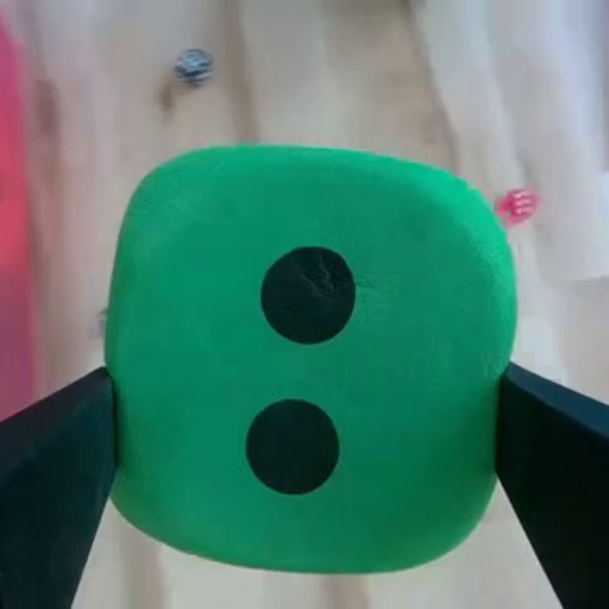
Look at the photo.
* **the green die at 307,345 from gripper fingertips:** 0.6 in
